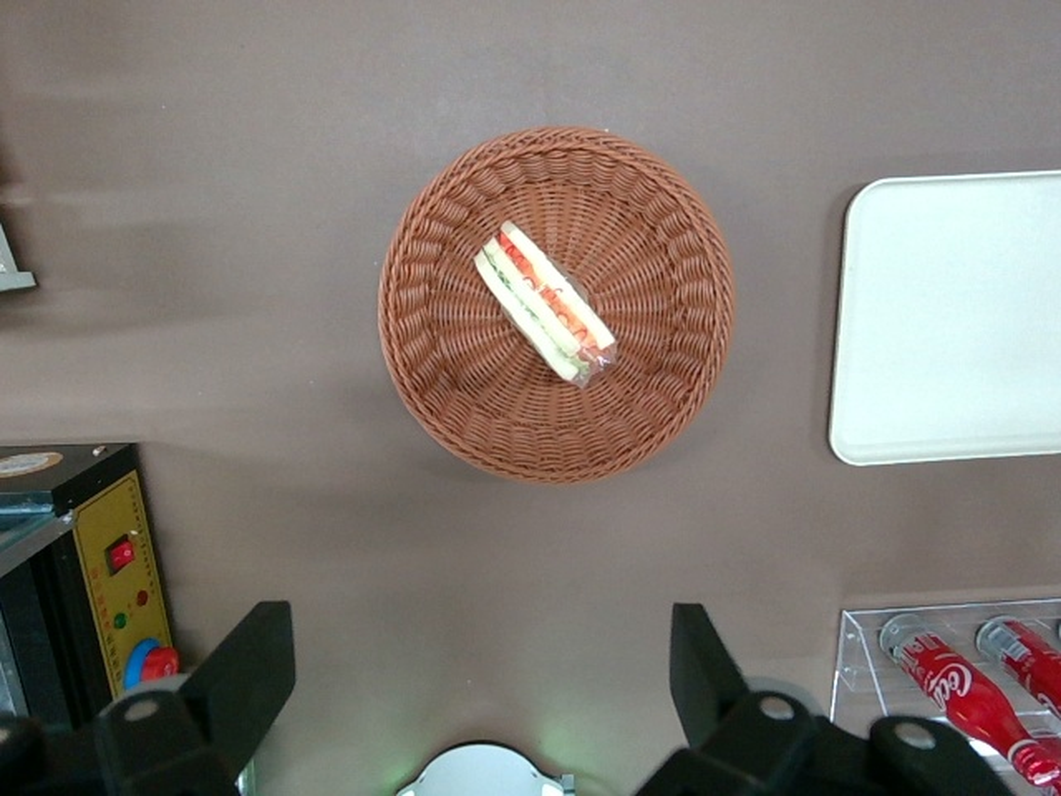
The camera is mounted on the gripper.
### Of the two objects the sandwich located at (546, 304) and the basket located at (446, 382), which is shorter lengthwise in real life? Format: JSON
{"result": "sandwich"}

### Horizontally in the photo, is the path from the tray located at (954, 314) to the sandwich located at (546, 304) to the right or to the left? Format: JSON
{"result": "left"}

### Horizontally in the photo, is the path from the tray located at (954, 314) to the basket located at (446, 382) to the right or to the left? Format: JSON
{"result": "left"}

